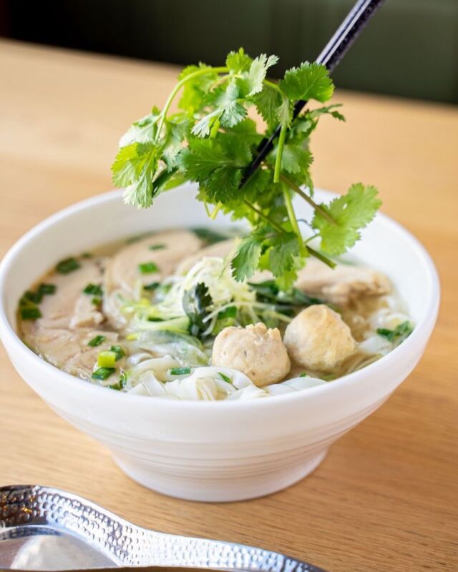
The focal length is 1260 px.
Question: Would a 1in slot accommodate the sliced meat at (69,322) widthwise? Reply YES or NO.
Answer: NO.

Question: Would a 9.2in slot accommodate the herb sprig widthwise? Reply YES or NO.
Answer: YES.

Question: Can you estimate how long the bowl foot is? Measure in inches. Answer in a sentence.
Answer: Physically, the bowl foot is about 3.4in in length.

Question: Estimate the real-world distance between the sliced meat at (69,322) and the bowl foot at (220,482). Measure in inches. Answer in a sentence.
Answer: Measured in 3D, the distance from the sliced meat at (69,322) to the bowl foot at (220,482) is 5.0in.

